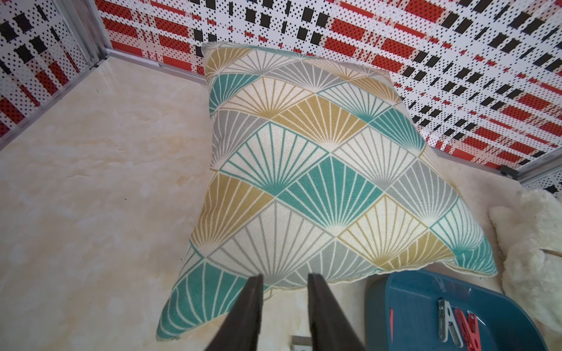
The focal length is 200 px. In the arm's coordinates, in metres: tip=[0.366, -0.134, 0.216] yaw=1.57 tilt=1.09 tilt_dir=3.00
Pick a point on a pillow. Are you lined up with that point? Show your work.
Pillow: pixel (332, 198)
Where the gripper would land if lowered straight down: (242, 307)
Offset right in the picture ≈ 0.067 m
Offset up in the picture ≈ 0.082 m
Picture right, in the arm's axes = (cos(yaw), sin(yaw)) = (cos(1.57), sin(1.57)) = (0.001, 1.000)
Picture up, in the arm's axes = (-sin(yaw), cos(yaw)) = (-1.000, 0.001)
Move = offset right * picture right + offset up * picture up = 0.067 * (0.001, 1.000) + 0.082 * (-1.000, 0.001) = (-0.082, 0.067) m
Goal = tip + move = (0.366, -0.134) + (-0.082, 0.067) = (0.284, -0.067) m
Length of the move = sqrt((-0.082)^2 + 0.067^2) = 0.106 m
Lined up (within 0.02 m)? 0.106 >= 0.02, so no
